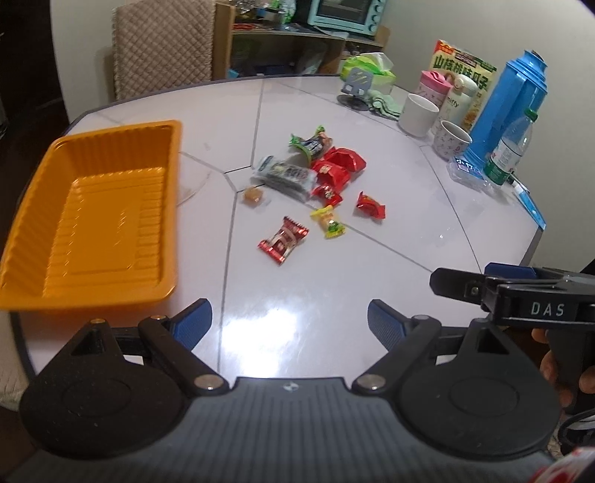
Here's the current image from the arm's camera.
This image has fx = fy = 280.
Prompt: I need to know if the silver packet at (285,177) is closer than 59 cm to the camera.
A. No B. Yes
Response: B

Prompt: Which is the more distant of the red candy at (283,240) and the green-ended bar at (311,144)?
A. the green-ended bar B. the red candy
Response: A

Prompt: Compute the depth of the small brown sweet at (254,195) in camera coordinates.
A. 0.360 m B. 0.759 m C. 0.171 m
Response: A

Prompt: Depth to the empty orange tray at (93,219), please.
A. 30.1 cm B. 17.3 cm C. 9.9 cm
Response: A

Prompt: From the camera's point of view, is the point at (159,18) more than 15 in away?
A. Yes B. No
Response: A

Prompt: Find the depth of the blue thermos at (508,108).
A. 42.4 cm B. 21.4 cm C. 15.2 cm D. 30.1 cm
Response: A

